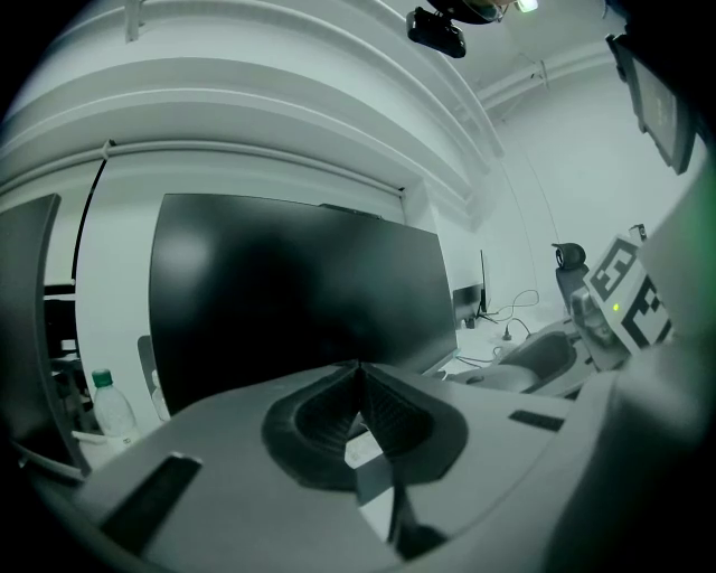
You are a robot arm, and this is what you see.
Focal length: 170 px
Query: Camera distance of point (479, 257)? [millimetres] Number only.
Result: 1589
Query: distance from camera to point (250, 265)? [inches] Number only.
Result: 6
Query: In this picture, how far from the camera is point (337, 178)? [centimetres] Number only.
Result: 85
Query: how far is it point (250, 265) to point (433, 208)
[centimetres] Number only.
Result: 118
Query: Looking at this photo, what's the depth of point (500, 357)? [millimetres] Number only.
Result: 446
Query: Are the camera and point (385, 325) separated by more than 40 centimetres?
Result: No.
